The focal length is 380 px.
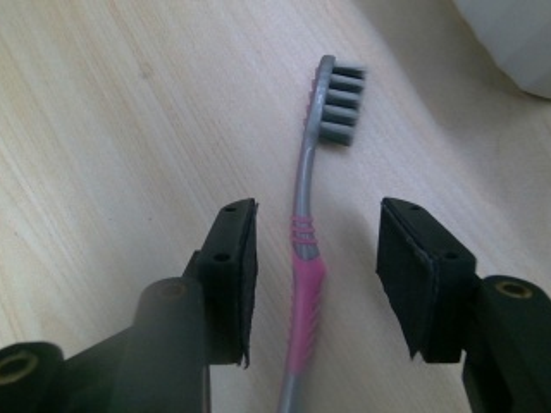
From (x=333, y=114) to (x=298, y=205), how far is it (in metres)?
0.033

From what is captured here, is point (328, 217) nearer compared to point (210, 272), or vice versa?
point (210, 272)

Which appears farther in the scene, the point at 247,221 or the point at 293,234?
the point at 293,234

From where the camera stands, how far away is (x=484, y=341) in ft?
0.211

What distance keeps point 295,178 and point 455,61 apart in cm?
7.1

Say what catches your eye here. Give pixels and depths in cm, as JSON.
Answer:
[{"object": "toothbrush", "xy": [305, 284], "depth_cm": 12.5}]

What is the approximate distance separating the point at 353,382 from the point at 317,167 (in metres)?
0.077

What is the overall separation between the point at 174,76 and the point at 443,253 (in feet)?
0.384

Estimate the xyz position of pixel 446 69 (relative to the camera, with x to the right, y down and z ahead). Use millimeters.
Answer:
(61, -49, 132)

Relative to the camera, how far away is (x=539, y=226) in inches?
4.94

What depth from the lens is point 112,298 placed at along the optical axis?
0.140m

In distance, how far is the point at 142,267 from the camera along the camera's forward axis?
0.458 feet

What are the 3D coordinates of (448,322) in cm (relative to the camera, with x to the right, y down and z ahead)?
(3.4, 2.3, 7.2)

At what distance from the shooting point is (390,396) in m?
0.128

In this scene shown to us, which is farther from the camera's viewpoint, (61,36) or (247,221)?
(61,36)

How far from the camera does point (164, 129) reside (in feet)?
0.466

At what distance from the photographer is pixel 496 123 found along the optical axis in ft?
0.422

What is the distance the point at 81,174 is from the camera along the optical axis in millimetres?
144
